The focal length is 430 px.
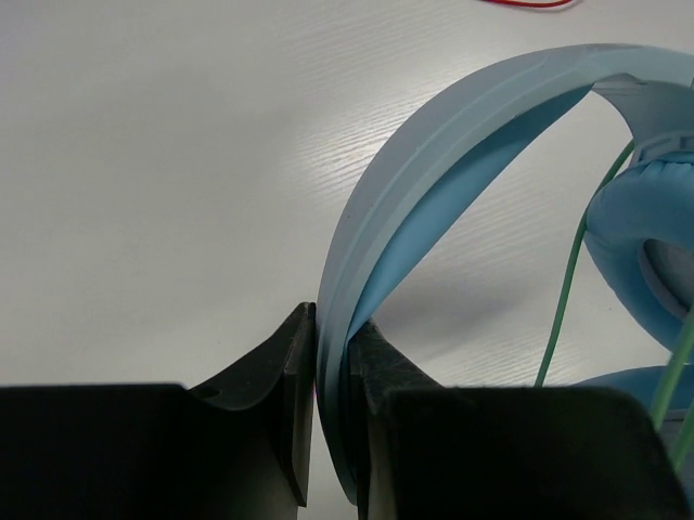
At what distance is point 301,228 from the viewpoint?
1.064 feet

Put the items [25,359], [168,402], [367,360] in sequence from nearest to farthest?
[168,402] < [367,360] < [25,359]

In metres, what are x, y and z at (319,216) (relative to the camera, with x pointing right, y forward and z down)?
(-0.024, 0.325, -0.038)

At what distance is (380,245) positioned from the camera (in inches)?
4.08

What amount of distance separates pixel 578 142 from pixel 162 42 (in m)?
0.336

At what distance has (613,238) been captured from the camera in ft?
0.540

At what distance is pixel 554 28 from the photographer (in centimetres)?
33.9

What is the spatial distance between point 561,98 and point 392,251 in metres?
0.056

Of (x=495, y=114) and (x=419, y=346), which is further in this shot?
(x=419, y=346)

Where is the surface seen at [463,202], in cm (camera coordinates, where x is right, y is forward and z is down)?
(3.1, 11.6, -1.7)

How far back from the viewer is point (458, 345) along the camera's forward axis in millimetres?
325

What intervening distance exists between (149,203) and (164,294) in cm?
7.0

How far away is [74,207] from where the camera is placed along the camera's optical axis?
0.317 meters

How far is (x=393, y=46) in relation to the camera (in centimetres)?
33.3

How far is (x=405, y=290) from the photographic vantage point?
0.326m

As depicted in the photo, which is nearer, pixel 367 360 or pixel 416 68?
pixel 367 360

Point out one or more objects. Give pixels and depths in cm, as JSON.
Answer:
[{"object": "earcup", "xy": [634, 255], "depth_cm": 16.2}, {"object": "blue headband", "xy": [455, 152], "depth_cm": 10.1}]

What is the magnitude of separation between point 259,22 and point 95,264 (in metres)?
0.225
